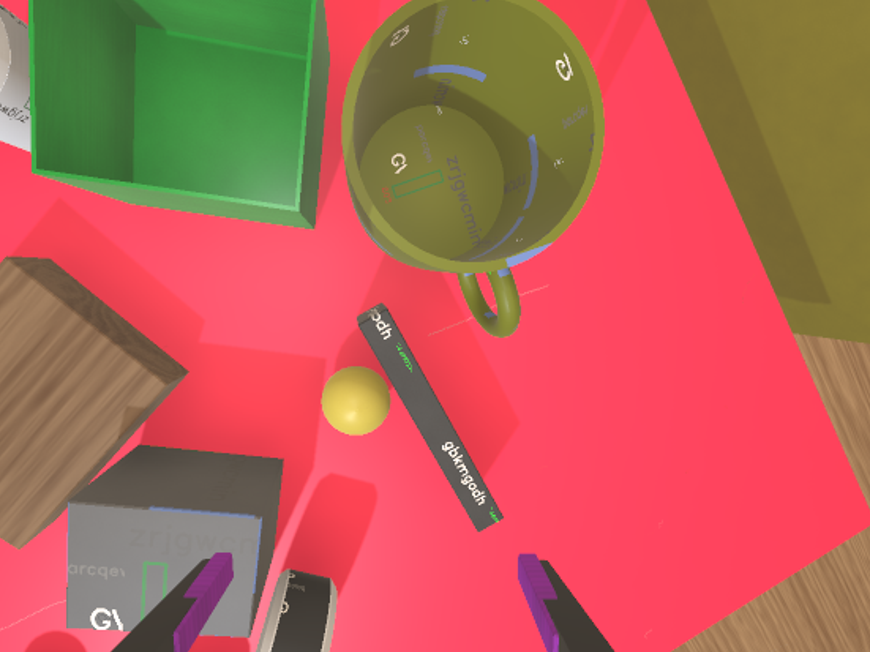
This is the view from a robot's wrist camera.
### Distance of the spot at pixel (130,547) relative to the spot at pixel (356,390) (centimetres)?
~13.0 centimetres

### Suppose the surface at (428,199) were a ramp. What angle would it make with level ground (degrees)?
~0 deg

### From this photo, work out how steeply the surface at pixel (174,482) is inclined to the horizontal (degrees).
~90 deg

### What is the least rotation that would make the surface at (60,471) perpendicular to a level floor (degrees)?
~90 deg

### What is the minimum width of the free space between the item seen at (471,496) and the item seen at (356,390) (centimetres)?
~0.4 centimetres

